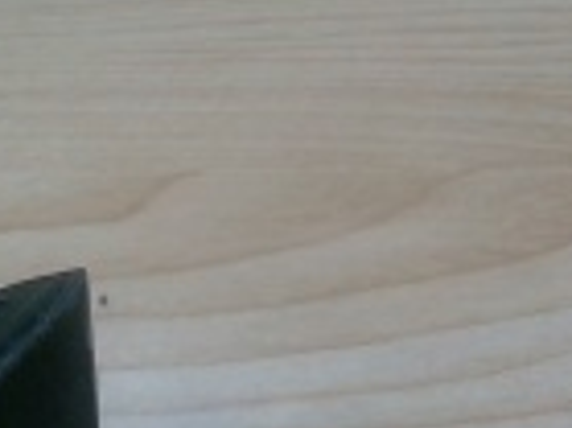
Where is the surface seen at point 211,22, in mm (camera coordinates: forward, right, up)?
(218, -17, 45)

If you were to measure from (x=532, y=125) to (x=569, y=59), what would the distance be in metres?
0.023

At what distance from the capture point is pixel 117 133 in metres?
0.192

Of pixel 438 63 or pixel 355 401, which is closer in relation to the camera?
pixel 355 401

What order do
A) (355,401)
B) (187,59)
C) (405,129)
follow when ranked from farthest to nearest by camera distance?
(187,59) > (405,129) > (355,401)

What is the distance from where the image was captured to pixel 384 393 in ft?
0.456

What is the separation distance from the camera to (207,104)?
195 mm

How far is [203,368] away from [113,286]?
0.026m

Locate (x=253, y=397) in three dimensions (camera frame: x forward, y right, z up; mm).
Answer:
(142, -5, -29)

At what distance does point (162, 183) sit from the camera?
179mm

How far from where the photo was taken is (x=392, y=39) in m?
0.204

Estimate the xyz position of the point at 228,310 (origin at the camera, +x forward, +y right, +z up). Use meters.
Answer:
(0.155, -0.010, -0.017)

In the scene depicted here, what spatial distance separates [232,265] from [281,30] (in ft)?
0.236

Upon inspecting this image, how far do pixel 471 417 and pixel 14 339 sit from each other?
0.078 metres

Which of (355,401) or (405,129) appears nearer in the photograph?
(355,401)

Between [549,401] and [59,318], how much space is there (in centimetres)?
8.0

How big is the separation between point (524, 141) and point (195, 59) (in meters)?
0.077

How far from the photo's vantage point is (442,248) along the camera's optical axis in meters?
0.158

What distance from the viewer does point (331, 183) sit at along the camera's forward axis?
0.174m

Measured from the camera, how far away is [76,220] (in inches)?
6.90

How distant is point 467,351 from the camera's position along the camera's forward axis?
0.143 meters

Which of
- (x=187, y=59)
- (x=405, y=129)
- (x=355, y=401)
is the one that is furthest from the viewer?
(x=187, y=59)
